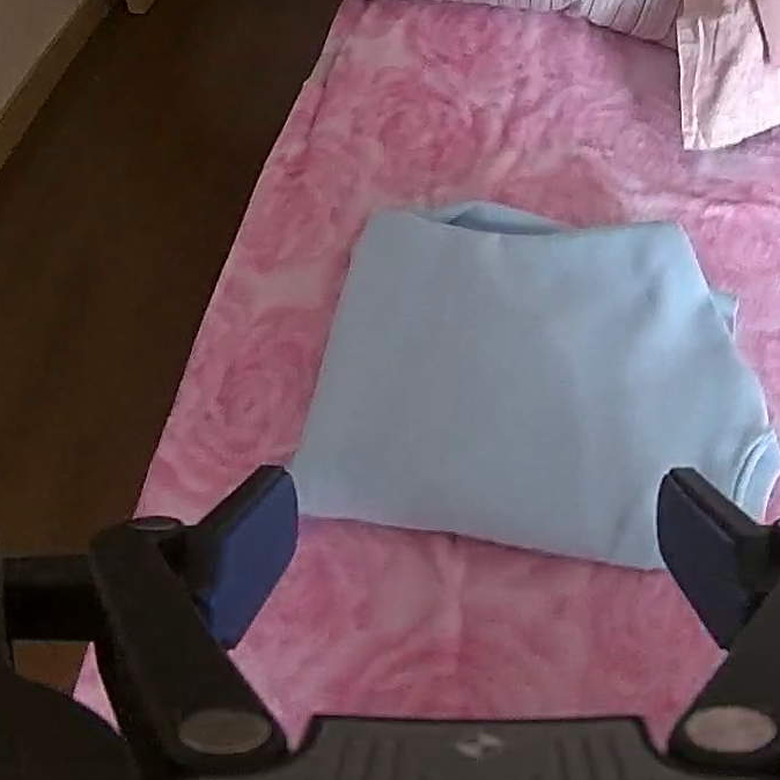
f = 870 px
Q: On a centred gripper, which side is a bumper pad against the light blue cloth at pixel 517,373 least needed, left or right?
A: Left
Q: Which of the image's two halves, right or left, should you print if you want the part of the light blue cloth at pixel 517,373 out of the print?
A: Left
